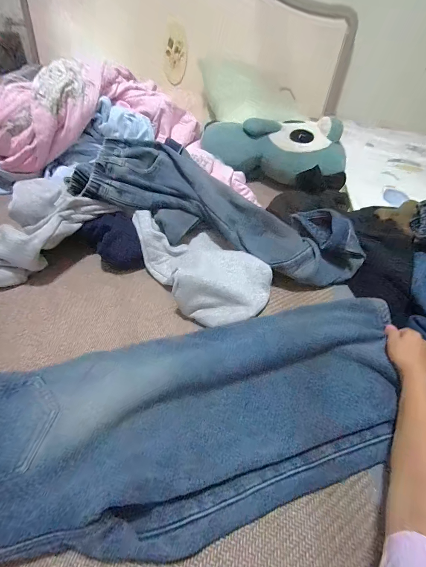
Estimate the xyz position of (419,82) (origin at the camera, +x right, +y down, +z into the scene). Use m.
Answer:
(1.352, -1.318, 1.744)

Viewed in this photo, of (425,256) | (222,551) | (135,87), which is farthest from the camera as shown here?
(135,87)

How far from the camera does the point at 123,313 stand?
1.551 ft

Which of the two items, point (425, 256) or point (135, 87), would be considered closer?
point (425, 256)

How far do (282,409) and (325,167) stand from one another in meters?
0.768

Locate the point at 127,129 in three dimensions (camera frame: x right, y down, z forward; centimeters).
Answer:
(-23.3, -41.8, 72.4)

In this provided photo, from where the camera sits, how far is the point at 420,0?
5.006 ft

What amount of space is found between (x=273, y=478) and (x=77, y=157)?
85.7cm

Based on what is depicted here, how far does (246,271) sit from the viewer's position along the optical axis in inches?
19.90

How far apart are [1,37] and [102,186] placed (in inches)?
92.18

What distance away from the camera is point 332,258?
1.774 feet

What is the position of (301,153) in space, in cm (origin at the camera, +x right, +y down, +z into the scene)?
(27.8, -40.8, 83.6)

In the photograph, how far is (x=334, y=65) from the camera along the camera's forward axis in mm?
1507

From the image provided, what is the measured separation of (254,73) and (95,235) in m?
1.729

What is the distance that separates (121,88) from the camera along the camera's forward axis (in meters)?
0.806

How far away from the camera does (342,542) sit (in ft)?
0.895

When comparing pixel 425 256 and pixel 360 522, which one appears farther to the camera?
pixel 425 256

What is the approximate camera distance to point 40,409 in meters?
0.323

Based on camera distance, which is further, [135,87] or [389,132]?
[389,132]

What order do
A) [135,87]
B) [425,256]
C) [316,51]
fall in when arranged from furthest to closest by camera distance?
[316,51] > [135,87] > [425,256]

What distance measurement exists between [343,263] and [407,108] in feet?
6.696

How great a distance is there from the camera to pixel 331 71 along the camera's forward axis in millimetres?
1530

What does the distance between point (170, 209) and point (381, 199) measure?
0.806 m
